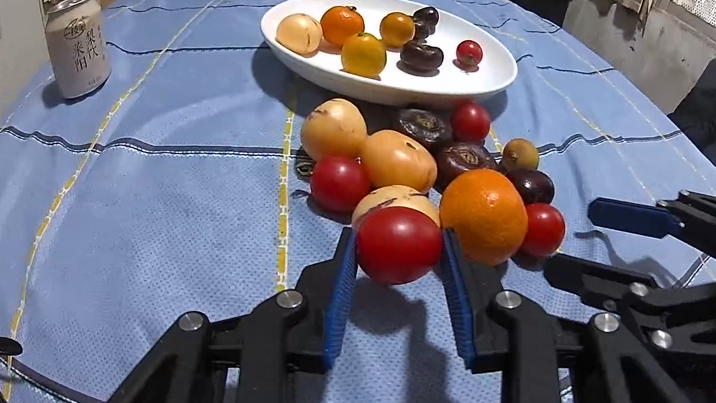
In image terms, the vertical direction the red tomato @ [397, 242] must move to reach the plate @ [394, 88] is up.
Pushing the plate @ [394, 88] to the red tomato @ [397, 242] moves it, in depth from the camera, closer
